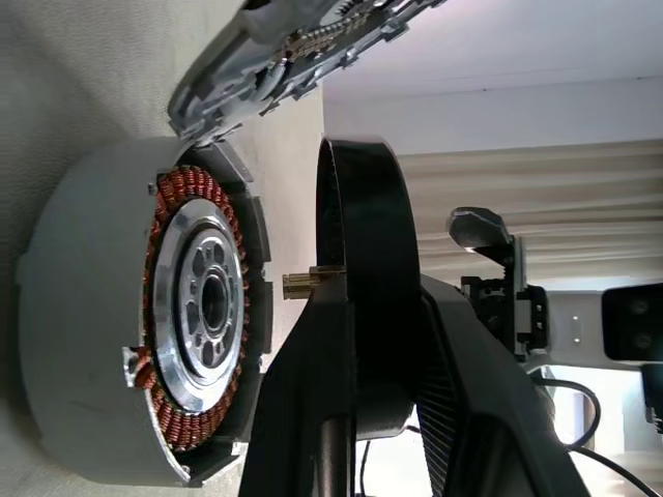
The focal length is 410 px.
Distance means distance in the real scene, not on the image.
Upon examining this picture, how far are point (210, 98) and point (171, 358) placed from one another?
67mm

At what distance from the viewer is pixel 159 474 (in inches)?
3.61

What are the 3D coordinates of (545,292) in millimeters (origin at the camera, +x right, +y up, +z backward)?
(124, -24, -239)

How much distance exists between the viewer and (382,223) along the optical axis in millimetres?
82

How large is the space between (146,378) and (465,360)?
0.07 meters

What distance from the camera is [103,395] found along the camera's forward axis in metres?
0.08

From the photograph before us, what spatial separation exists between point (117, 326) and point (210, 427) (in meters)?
0.06

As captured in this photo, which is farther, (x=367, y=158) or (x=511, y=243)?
(x=511, y=243)

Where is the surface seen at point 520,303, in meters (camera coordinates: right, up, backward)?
(0.106, -0.030, -0.233)

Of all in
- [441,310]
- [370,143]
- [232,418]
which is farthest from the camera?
[232,418]

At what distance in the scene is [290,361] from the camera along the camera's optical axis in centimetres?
6.6

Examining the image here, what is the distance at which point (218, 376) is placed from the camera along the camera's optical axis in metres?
0.13

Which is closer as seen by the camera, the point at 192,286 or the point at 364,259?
the point at 364,259

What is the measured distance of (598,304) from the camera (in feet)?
0.74

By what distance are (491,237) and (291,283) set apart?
0.442 ft

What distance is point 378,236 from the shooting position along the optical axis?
8.1 centimetres

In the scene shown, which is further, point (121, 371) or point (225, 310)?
point (225, 310)

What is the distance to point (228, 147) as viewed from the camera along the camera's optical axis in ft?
0.43

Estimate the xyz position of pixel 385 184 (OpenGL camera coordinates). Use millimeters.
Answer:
(11, 14, -88)

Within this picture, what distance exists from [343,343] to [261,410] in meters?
0.02

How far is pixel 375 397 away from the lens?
0.08 m

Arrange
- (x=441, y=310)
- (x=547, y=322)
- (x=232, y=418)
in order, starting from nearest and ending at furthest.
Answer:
1. (x=441, y=310)
2. (x=232, y=418)
3. (x=547, y=322)
